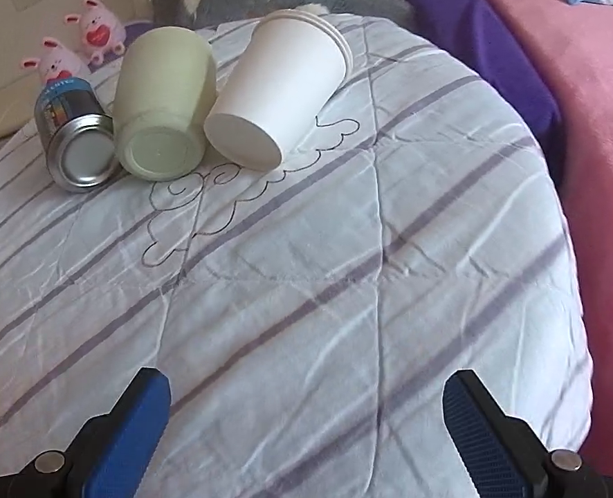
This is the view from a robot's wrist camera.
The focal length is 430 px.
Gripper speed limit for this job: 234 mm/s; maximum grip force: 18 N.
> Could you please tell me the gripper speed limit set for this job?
234 mm/s
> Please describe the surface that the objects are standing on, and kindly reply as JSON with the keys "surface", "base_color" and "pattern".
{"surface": "quilted cloth", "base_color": "white", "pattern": "stripes"}
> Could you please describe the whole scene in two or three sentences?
A can, a pale green cup-like container and a white paper cup stand close together on a white quilted cloth with greyish-purple stripes. Two small pink animal figurines are behind them, and a dark curly line lies or is drawn on the cloth in front. Two gripper fingers are visible at the bottom, with purple and pink fabric off to the right.
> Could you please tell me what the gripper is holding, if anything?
Nothing; it appears empty.
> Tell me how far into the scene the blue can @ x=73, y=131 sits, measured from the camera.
About 10.3 inches
